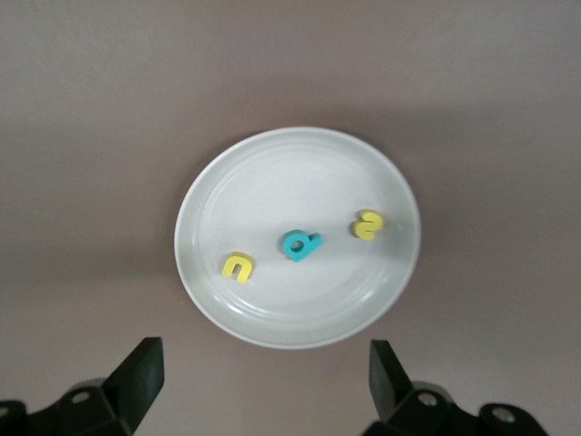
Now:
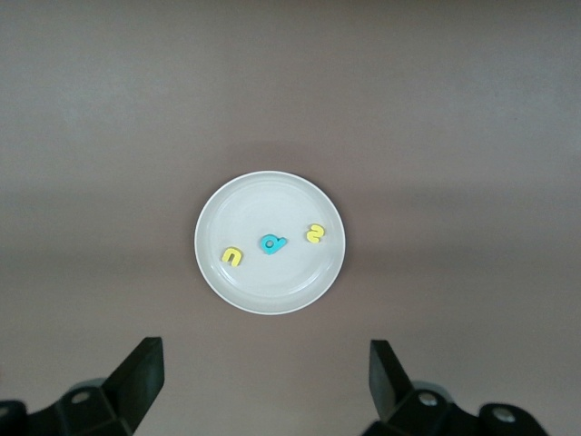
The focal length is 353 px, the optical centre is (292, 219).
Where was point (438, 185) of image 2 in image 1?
[563, 140]
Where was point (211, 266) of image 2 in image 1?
[206, 284]
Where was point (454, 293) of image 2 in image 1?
[563, 298]
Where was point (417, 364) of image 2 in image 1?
[499, 390]
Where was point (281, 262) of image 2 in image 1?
[315, 270]
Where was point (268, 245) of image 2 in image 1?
[294, 248]
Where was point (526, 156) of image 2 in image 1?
out of view
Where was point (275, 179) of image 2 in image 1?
[305, 140]
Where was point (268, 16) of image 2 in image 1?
out of view
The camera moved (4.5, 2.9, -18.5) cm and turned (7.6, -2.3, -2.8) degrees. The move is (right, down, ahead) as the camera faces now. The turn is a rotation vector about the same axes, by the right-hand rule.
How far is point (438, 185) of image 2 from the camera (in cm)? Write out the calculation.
In image 1: (563, 140)
Lens distortion: small
With the camera's turn undone = (563, 140) rotated by (-7.6, 2.3, 2.8) degrees = (583, 200)
Shift in x = 583 − 438 = 145 px
Pixels from centre = 583 − 292 = 291 px
Depth = (focal length × move right − pixels from centre × move ahead) / shift = (353 × 4.5 − 291 × (-18.5)) / 145 = (1588.5 − (-5383.5)) / 145 = 6972 / 145 = 48.1 cm
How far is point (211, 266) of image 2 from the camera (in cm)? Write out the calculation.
In image 1: (206, 284)
Lens distortion: small
With the camera's turn undone = (206, 284) rotated by (-7.6, 2.3, 2.8) degrees = (214, 329)
Shift in y = 329 − 266 = 63 px
Pixels from centre = 329 − 219 = 110 px
Depth = (focal length × move down − pixels from centre × move ahead) / shift = (353 × 2.9 − 110 × (-18.5)) / 63 = (1023.7 − (-2035)) / 63 = 3058.7 / 63 = 48.6 cm
